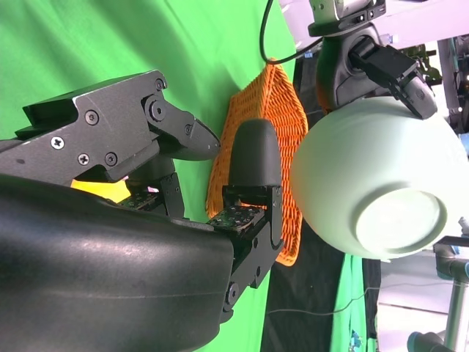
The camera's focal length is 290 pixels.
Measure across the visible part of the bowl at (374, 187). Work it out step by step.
Physical span ≈ 17.3 cm
Opposite edges: (345, 105), (418, 250)
Apparent span = sqrt((418 - 345)^2 + (250 - 105)^2) = 162 px
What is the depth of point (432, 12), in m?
2.228
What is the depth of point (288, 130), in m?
0.557
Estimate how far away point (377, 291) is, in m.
1.179
